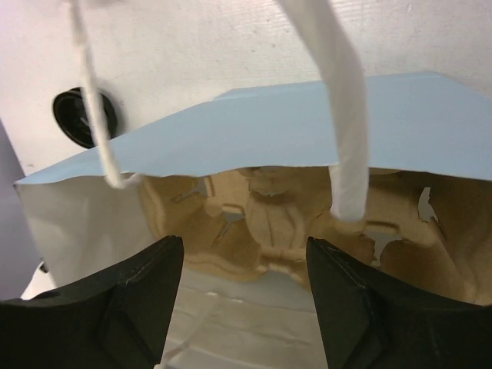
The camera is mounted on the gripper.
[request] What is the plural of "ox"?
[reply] Oxen
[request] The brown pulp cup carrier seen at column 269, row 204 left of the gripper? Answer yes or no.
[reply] No.
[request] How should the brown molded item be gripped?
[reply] Gently, to avoid crushing it
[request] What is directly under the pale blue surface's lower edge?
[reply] A brown molded item
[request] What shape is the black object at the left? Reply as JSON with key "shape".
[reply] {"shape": "round"}
